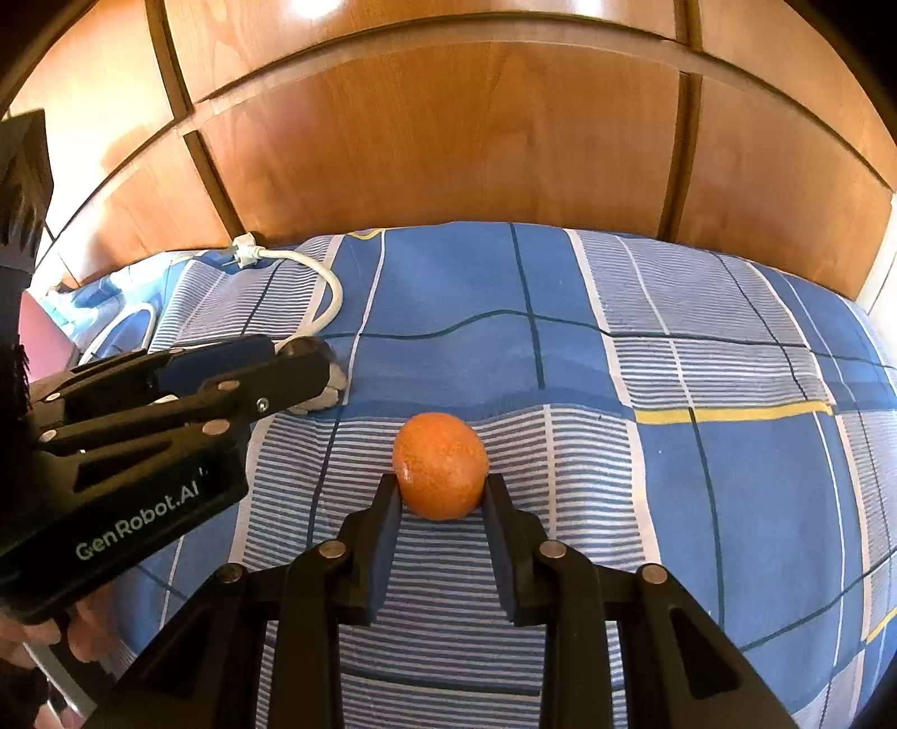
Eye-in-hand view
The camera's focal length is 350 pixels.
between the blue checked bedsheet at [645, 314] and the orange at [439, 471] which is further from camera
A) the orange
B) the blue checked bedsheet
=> B
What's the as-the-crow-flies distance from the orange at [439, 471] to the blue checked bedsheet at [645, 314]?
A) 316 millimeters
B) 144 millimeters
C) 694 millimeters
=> B
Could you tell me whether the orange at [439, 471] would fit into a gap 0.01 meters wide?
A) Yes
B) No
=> B
